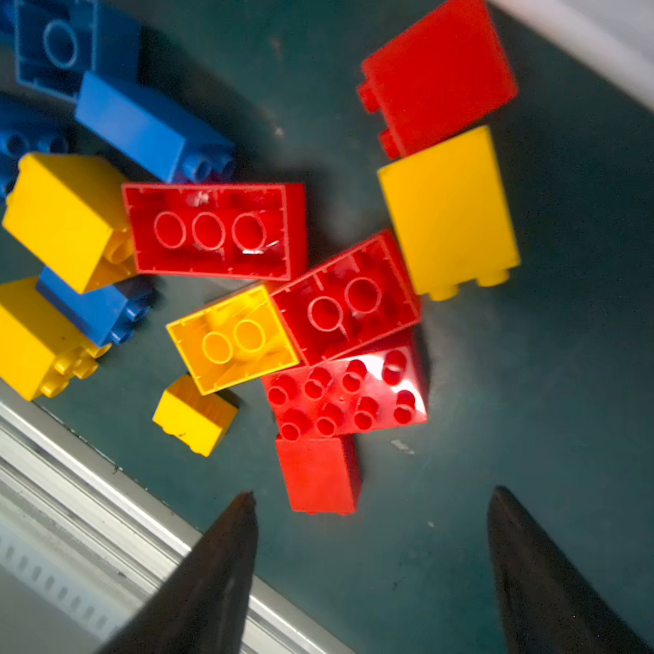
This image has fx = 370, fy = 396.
(1) If the robot shifts sideways to the camera's left, does it go away from or toward the yellow lego at (443,187)?
Solution: away from
(2) In which direction, right or left, would the yellow lego at (443,187) travel across the frame if it were taken away from the middle?
Solution: right
